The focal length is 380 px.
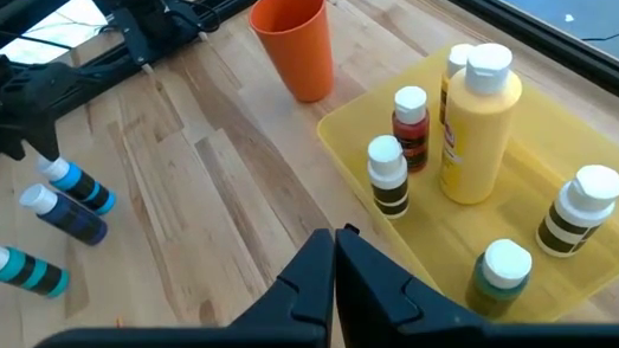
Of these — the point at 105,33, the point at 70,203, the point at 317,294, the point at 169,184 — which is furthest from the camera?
the point at 105,33

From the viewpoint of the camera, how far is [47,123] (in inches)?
14.58

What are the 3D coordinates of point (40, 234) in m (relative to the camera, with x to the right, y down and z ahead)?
(-0.352, 0.080, 0.488)

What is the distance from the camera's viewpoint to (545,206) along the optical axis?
357mm

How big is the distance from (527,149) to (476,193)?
0.09m

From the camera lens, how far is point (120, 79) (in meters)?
0.63

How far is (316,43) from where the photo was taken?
418 millimetres

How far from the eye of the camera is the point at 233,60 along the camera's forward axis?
1.930 feet

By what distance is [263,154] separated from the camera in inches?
18.56

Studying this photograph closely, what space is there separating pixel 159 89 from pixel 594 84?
1.876 ft

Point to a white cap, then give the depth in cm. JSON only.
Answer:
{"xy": [490, 69], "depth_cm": 24.9}

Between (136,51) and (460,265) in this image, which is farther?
(136,51)

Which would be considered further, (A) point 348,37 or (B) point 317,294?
(A) point 348,37

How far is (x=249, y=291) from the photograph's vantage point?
14.98 inches

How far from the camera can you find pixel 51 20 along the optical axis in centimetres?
82.6

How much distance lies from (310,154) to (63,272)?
0.32 metres

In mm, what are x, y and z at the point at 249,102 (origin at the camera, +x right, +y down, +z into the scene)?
(-84, -99, 528)

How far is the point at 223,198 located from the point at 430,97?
0.869 ft
